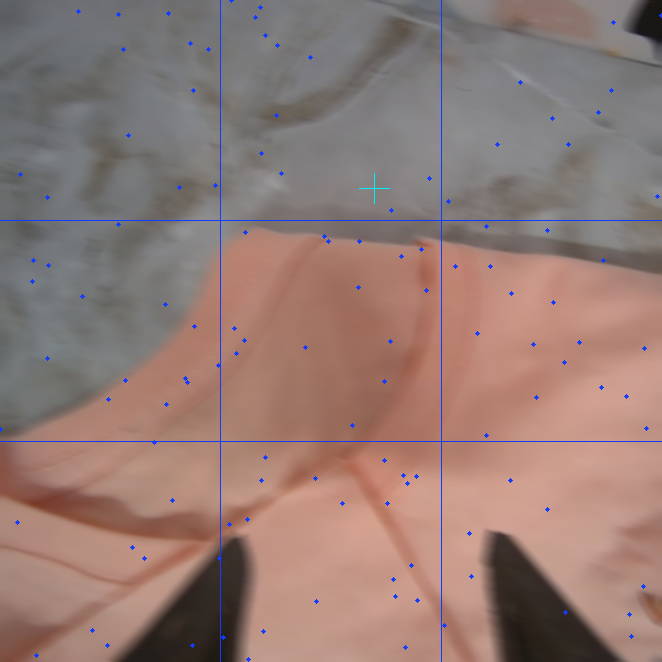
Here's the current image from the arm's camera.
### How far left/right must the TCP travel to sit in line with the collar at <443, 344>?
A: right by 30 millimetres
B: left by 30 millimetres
A

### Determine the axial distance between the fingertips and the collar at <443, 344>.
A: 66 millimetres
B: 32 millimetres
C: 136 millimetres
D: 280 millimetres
A

